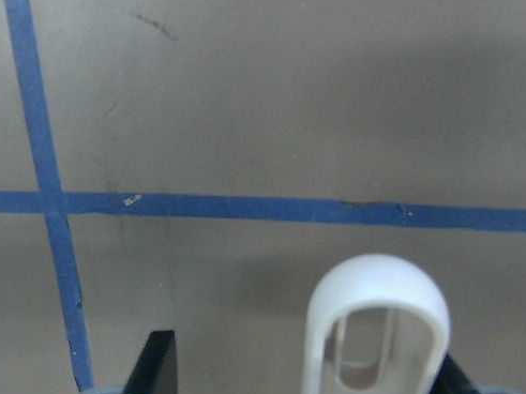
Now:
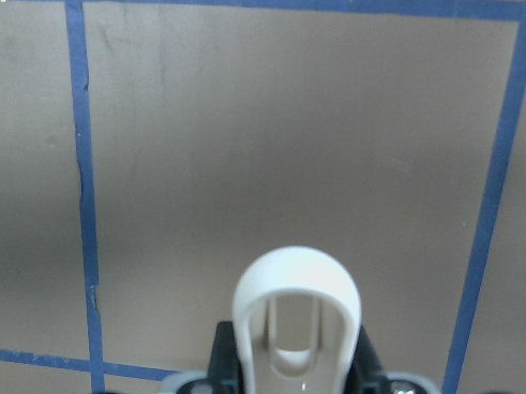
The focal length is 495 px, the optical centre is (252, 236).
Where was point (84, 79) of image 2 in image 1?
[73, 296]
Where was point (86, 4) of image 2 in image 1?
[69, 214]
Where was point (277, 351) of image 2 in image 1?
moved
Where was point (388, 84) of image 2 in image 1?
[458, 305]
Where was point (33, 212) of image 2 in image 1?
out of view
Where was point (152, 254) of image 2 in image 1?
out of view
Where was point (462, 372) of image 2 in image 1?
out of view
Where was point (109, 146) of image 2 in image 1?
[111, 367]
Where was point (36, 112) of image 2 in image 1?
[18, 331]
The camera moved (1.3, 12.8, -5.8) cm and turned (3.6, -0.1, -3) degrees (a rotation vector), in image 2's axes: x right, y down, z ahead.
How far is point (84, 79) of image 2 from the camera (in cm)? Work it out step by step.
In image 1: (73, 296)
Lens distortion: small
Without the rotation = (73, 296) rotated by (-3.6, 0.1, 3) degrees = (69, 318)
Parallax in y = 318 - 79 = 239 px
Pixels from centre = 318 - 236 = 82 px
Depth = (focal length * move down - pixels from centre * move ahead) / parallax = (495 * 12.8 - 82 * (-5.8)) / 239 = (6336 - (-475.6)) / 239 = 6811.6 / 239 = 28.5 cm
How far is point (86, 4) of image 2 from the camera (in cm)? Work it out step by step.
In image 1: (69, 214)
Lens distortion: small
Without the rotation = (69, 214) rotated by (-3.6, 0.1, 3) degrees = (71, 236)
Parallax in y = 236 - 4 = 232 px
Pixels from centre = 236 - 236 = 0 px
Depth = (focal length * move down - pixels from centre * move ahead) / parallax = (495 * 12.8 - 0 * (-5.8)) / 232 = (6336 - 0) / 232 = 6336 / 232 = 27.3 cm
